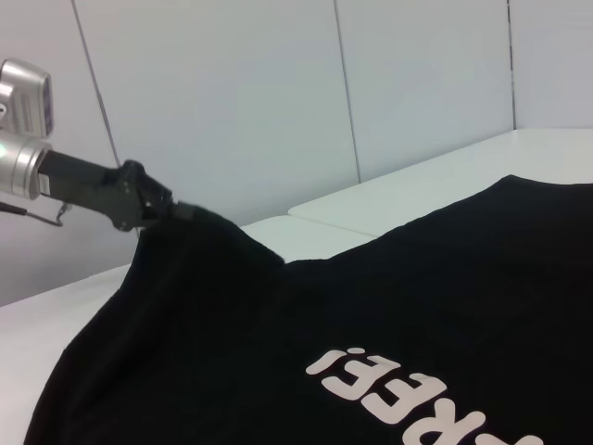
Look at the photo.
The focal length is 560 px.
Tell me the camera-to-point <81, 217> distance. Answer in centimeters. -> 80.4 cm
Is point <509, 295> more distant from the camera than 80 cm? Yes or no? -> no
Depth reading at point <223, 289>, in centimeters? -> 54.4 cm
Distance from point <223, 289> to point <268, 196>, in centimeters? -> 41.0 cm
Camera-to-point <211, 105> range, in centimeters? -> 85.8 cm
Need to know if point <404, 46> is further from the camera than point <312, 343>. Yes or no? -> yes
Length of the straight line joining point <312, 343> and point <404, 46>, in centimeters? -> 70.2 cm
